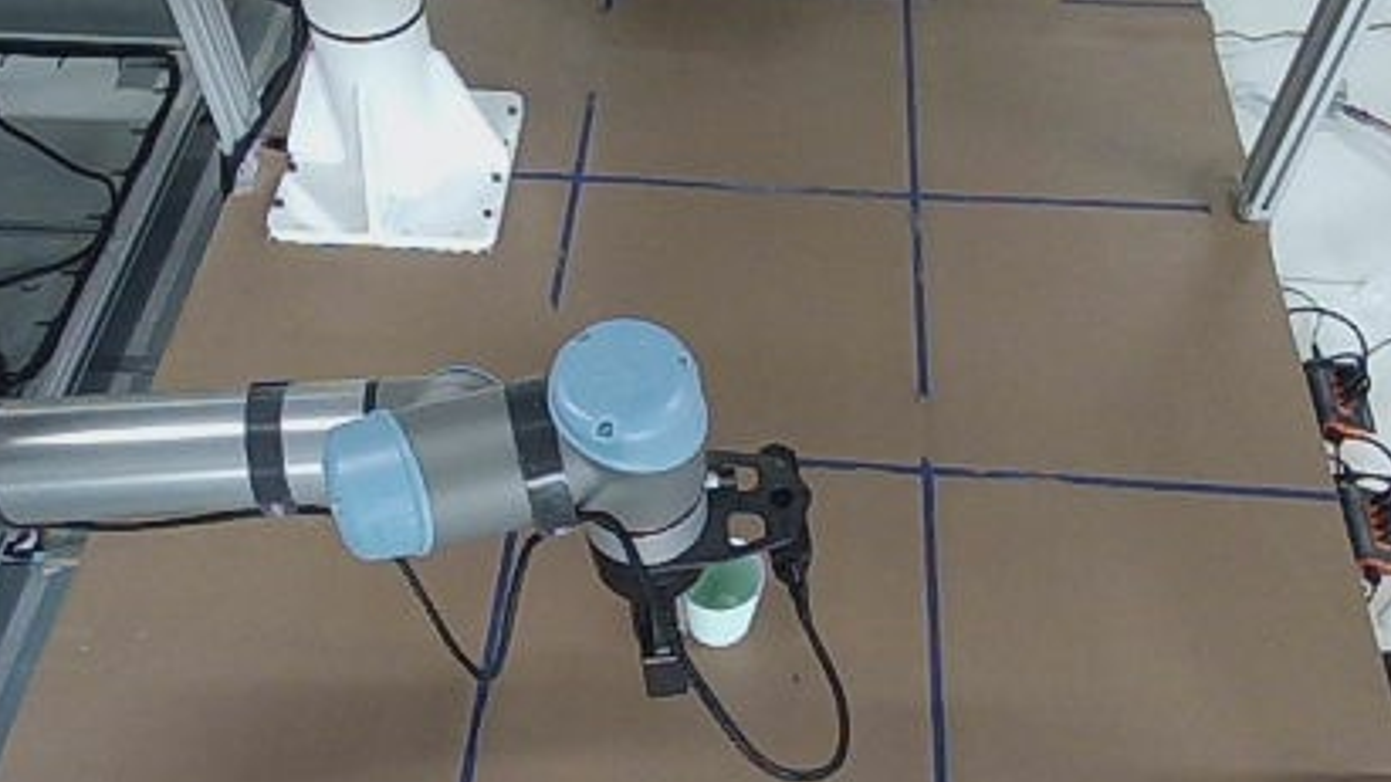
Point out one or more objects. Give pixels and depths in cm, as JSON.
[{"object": "white pedestal column with base", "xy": [394, 147], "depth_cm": 138.3}]
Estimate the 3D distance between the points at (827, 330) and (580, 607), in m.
0.424
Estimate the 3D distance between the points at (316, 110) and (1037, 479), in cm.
89.0
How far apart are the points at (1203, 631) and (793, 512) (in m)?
0.568
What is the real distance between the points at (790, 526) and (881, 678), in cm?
40.8
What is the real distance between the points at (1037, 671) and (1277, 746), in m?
0.207
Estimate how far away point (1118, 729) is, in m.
1.082
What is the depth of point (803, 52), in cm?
163.1
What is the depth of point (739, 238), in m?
1.429
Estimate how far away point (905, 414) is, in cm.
127.8
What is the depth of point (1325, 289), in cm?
152.4
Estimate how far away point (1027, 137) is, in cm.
152.4
